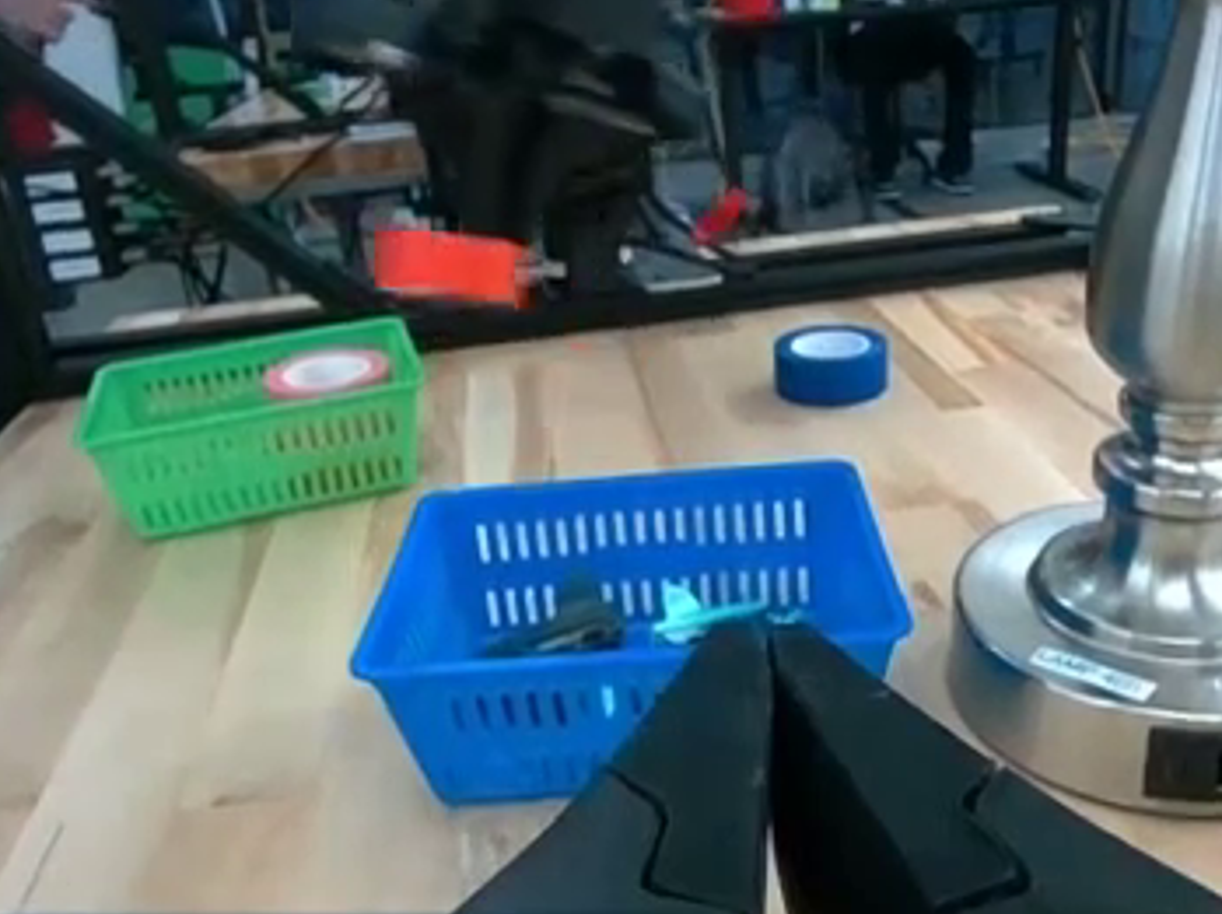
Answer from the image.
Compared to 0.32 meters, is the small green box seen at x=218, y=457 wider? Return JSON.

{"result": false}

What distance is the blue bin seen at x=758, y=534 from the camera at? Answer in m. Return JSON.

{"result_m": 0.407}

